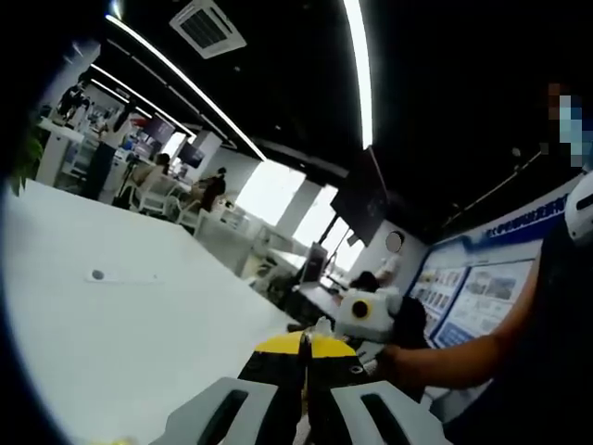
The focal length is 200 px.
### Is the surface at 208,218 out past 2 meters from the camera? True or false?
False

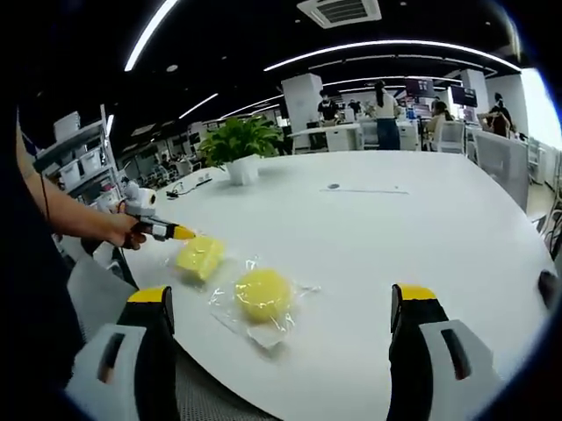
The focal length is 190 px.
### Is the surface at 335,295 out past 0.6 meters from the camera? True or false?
False

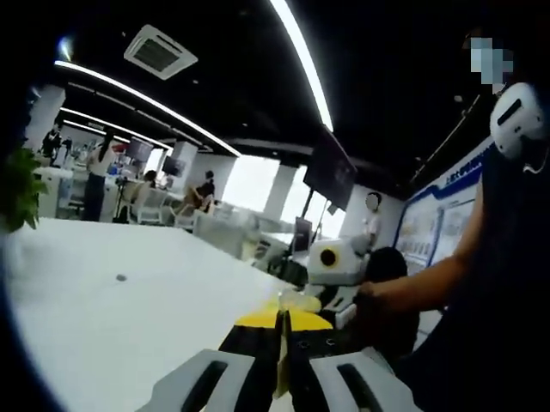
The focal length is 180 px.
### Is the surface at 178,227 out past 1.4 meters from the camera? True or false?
True

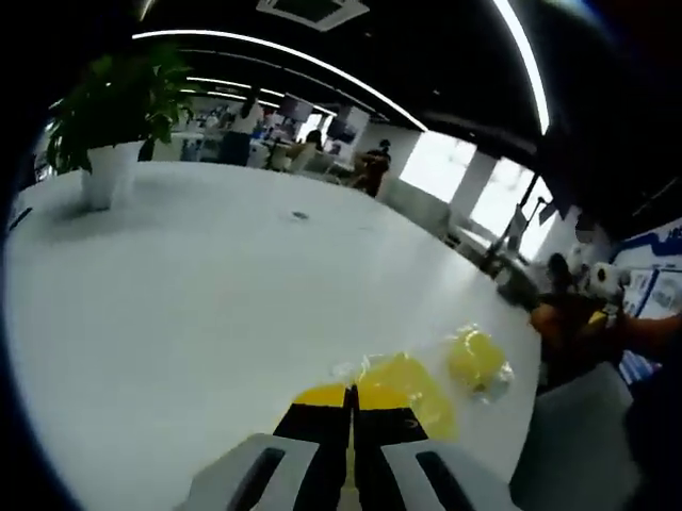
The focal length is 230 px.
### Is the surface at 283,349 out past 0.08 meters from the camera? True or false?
True

